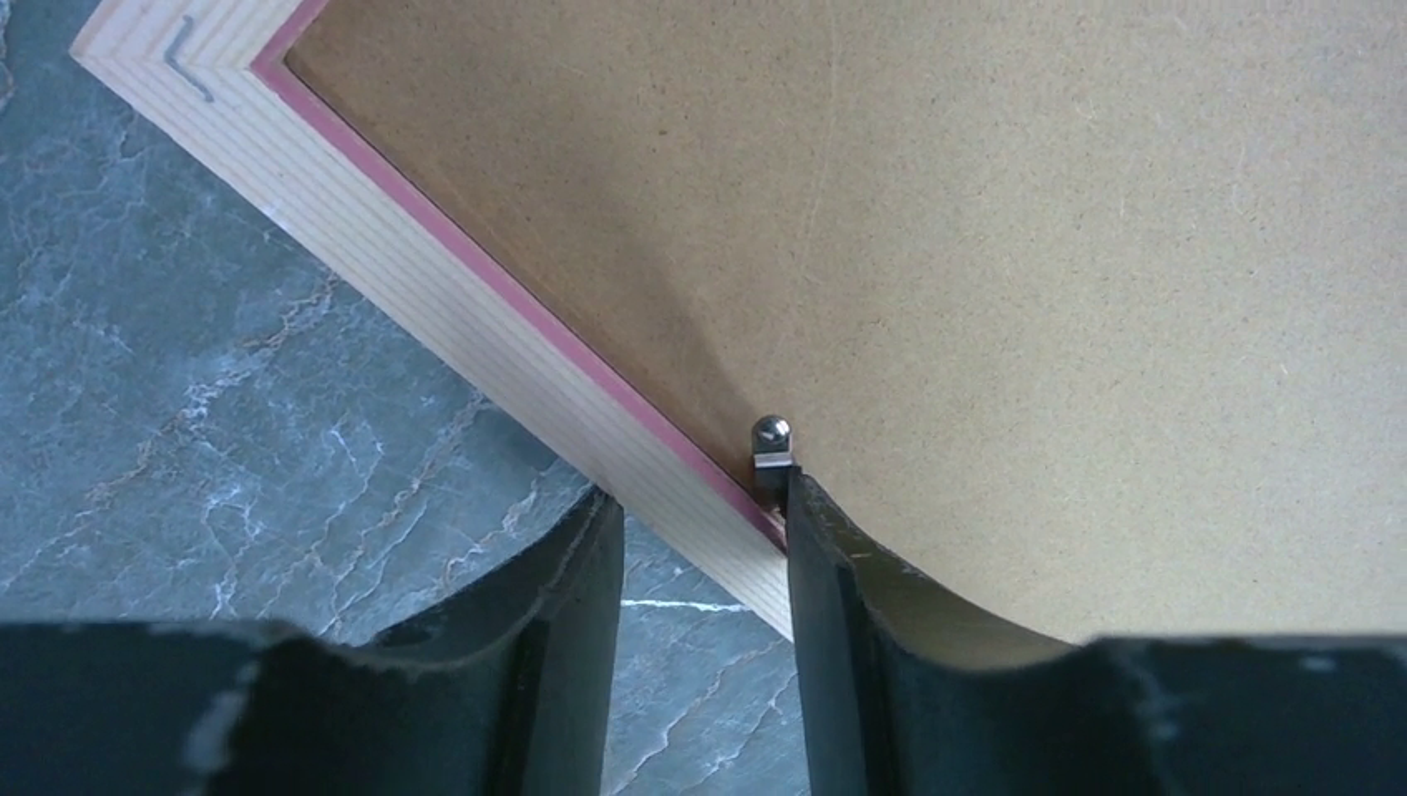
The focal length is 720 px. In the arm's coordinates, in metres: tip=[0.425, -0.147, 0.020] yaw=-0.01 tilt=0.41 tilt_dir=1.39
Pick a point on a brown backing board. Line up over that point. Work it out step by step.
Brown backing board: pixel (999, 236)
Going straight down, the gripper lands at: (705, 489)
Gap right in the picture ≈ 0.052 m
Gap up in the picture ≈ 0.053 m
Picture right, in the arm's axes = (cos(yaw), sin(yaw)) = (cos(-0.01), sin(-0.01)) = (1.000, -0.010)
Picture up, in the arm's axes = (-sin(yaw), cos(yaw)) = (0.010, 1.000)
Move = gap right × picture right + gap up × picture up = 0.052 × (1.000, -0.010) + 0.053 × (0.010, 1.000) = (0.053, 0.052) m
Target = tip + move = (0.425, -0.147) + (0.053, 0.052) = (0.478, -0.095) m
Length of the move = √(0.053² + 0.052²) = 0.074 m
Lined up before the move (within 0.02 m)? 0.074 ≥ 0.02, so no
